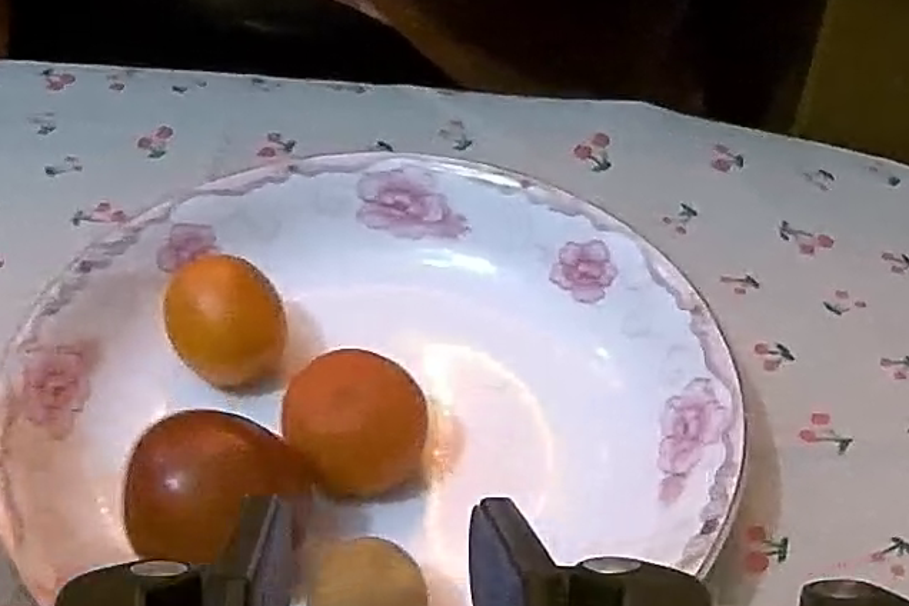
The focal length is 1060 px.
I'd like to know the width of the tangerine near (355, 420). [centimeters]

3.5 cm.

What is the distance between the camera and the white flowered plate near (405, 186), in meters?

0.316 m.

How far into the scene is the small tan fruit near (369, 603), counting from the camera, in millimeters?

213 mm.

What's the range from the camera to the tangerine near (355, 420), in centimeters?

24.6 cm.

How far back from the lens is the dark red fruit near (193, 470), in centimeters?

22.2 cm.

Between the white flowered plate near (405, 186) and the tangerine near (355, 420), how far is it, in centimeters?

9.3 cm.

